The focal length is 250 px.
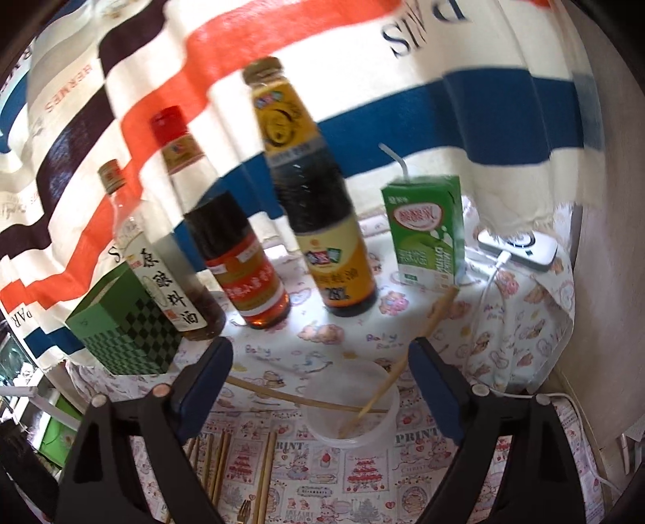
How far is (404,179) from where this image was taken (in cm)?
20.4

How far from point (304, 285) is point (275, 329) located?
0.07 metres

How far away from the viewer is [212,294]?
301 millimetres

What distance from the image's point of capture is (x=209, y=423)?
1.099 ft

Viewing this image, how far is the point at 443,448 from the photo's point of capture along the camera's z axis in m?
0.20

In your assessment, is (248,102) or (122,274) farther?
(122,274)

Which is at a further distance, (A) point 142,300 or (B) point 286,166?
(A) point 142,300

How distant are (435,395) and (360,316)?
0.16 metres

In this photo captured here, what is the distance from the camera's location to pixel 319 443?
10.51 inches

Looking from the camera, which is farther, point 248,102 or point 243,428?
point 243,428

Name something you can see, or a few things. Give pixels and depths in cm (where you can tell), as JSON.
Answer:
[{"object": "green milk carton", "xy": [427, 234], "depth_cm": 19.9}, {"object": "clear plastic cup", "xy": [336, 385]}]

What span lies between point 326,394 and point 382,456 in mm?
107

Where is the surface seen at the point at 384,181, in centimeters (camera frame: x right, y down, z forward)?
(6.2, -8.9, 22.5)

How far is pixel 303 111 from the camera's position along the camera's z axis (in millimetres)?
154

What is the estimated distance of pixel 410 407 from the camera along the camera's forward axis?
269mm

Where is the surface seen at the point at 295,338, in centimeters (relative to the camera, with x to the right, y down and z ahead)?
(-2.6, 6.8, 24.5)

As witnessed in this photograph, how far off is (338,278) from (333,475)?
0.782ft

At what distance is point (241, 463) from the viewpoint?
0.26m
